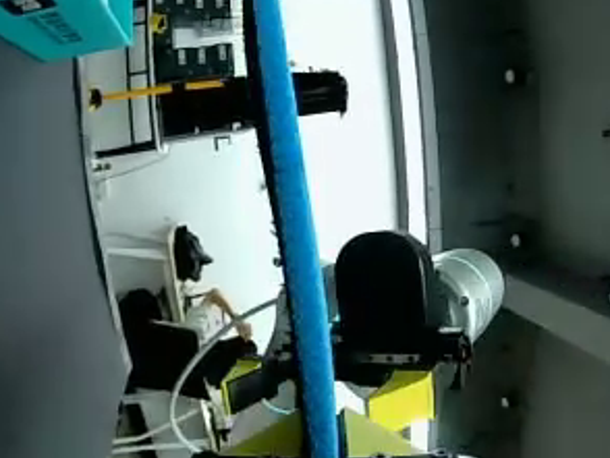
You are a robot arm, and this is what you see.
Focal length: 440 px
depth of pixel x=129, y=274
Roughly is fine. From the lens, pixel x=129, y=274 is about 3.0 m away.
depth of pixel x=552, y=15
Roughly is fine. From the lens, pixel x=552, y=15 is about 2.4 m away.
depth of pixel x=372, y=154
Roughly is fine. From the lens, pixel x=372, y=154 is about 3.4 m away.
depth of pixel x=513, y=231
Roughly is fine. From the lens, pixel x=513, y=231 is about 3.2 m away.
depth of pixel x=15, y=75
Roughly is fine. From the lens, pixel x=15, y=75 is about 0.5 m away.
depth of pixel x=523, y=146
Roughly is fine. From the lens, pixel x=523, y=146 is about 3.0 m away.
Say the depth of pixel x=436, y=324. Roughly is fine. The z-distance from the camera to pixel x=436, y=324 is 0.3 m.
